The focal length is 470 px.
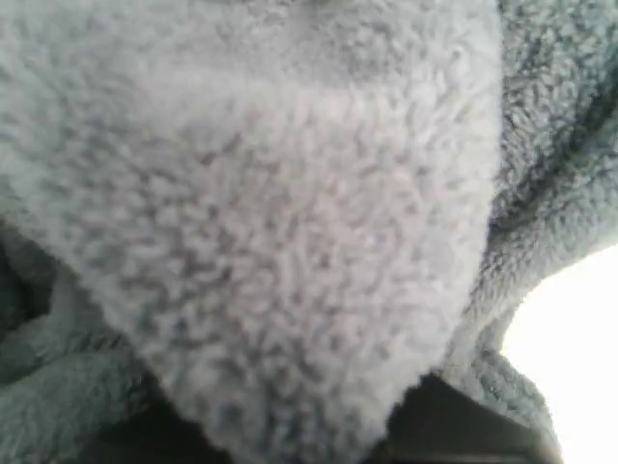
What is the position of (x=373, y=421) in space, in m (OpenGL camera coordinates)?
(0.008, -0.025, -0.057)

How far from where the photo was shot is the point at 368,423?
0.186 feet

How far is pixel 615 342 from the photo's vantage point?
0.143 metres

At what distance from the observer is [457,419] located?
61 millimetres

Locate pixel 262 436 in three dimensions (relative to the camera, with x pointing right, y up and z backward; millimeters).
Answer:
(-5, -26, -55)

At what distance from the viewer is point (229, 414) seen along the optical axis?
55mm

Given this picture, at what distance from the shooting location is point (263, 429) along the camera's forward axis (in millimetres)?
56

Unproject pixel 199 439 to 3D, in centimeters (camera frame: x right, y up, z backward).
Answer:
(-1.2, -2.4, -5.2)

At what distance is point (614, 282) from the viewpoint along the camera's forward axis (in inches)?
5.35

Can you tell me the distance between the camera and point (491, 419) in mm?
61

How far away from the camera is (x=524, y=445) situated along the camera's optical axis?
0.053m

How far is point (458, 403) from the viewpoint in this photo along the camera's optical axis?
0.216 feet
